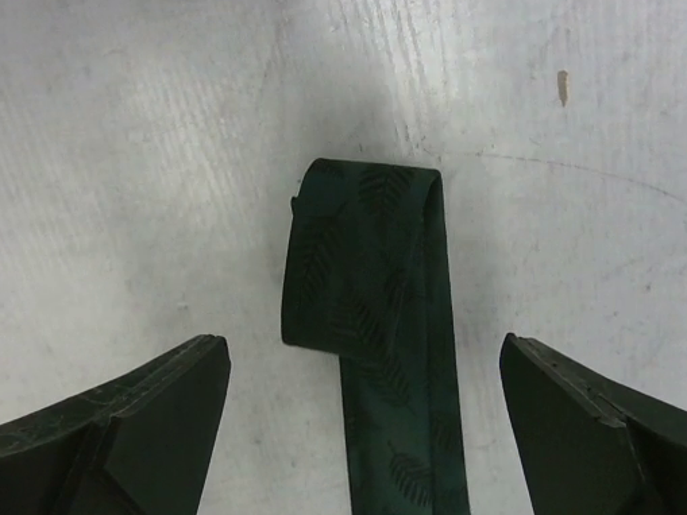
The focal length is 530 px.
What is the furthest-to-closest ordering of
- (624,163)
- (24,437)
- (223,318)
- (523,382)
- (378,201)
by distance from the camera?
(223,318) → (624,163) → (378,201) → (523,382) → (24,437)

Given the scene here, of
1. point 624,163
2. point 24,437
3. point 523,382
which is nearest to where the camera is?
point 24,437

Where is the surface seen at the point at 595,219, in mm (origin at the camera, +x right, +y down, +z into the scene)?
(100, -15, 206)

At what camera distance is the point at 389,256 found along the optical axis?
0.176 m

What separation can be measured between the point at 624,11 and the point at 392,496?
8.51 inches

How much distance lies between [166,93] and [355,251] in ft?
0.303

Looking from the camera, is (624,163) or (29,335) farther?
(29,335)

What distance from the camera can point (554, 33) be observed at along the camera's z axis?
0.613 feet

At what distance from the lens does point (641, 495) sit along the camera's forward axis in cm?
7.2

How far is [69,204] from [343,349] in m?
0.122

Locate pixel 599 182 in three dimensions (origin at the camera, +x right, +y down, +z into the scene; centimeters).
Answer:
(9.9, -2.9, 20.2)

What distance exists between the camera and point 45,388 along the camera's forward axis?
23.6cm

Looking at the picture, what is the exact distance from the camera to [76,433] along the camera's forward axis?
0.253ft

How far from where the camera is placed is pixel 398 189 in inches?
6.85

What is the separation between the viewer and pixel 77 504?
74 millimetres

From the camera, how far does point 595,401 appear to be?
0.090 metres

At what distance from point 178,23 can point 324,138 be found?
0.064 meters

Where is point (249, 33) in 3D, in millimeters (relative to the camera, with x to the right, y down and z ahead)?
(-33, -79, 190)

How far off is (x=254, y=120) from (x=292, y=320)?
0.075m

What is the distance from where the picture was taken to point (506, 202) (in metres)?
0.206

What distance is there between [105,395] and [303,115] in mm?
131

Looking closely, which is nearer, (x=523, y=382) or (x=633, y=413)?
(x=633, y=413)

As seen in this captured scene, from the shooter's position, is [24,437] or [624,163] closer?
[24,437]
